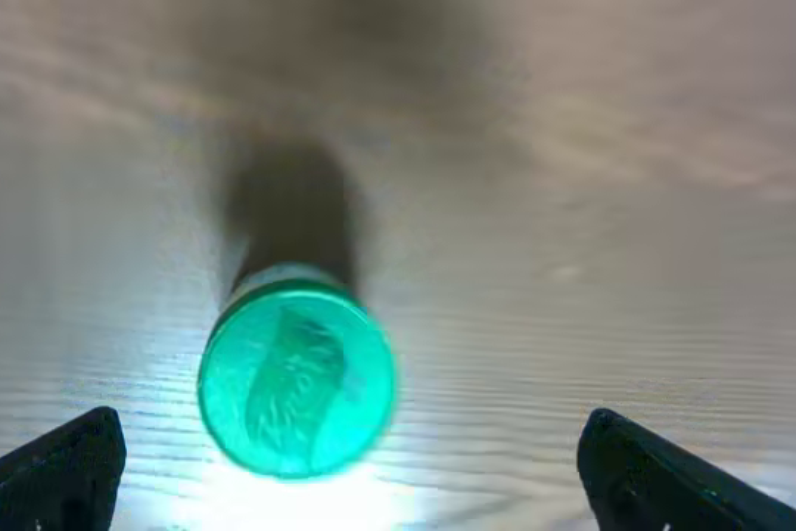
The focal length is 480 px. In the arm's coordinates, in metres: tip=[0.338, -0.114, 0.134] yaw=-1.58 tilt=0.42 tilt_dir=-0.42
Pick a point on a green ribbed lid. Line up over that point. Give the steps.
Green ribbed lid: pixel (299, 370)
Going straight down, the gripper lands at: (311, 358)
Gap right in the image ≈ -0.003 m
Gap up in the image ≈ -0.004 m
Image right, in the arm's axes = (cos(yaw), sin(yaw)) = (cos(-1.58), sin(-1.58)) = (-0.009, -1.000)
Image up, in the arm's axes = (-sin(yaw), cos(yaw)) = (1.000, -0.009)
Move = gap right × image right + gap up × image up = -0.003 × (-0.009, -1.000) + (-0.004) × (1.000, -0.009) = (-0.004, 0.003) m
New position = tip + move = (0.338, -0.114) + (-0.004, 0.003) = (0.334, -0.111) m
Distance to move = √((-0.004)² + 0.003²) = 0.005 m
Already lined up (within 0.02 m)? 0.005 < 0.02, so yes
